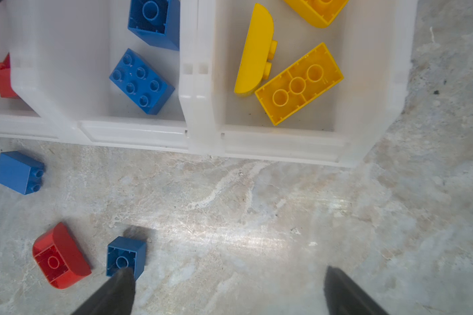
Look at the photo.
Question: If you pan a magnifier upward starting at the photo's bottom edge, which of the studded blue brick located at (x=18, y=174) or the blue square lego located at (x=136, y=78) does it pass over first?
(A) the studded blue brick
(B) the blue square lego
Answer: A

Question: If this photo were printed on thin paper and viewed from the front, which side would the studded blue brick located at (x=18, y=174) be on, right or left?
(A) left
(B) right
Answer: A

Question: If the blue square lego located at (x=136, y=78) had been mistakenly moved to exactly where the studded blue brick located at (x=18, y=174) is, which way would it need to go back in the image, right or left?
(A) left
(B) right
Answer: B

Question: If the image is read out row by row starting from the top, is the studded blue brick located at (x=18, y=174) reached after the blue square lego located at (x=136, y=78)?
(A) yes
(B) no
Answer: A

